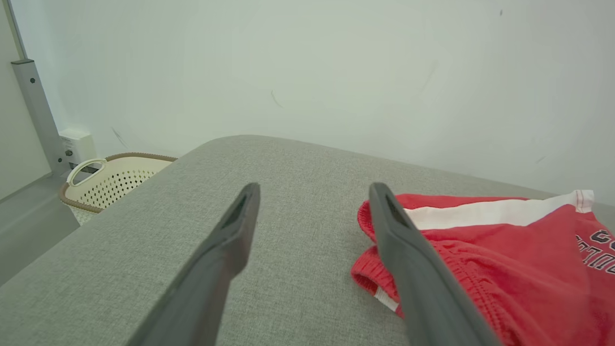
Q1. What is the distance between the camera and pixel 421,311?
A1. 6 cm

Q2. Need the camera-distance difference: pixel 483,169 minus pixel 195,163.
A2. 18 cm

Q3. In this picture, how far from the camera is pixel 74,280?
A3. 20 cm

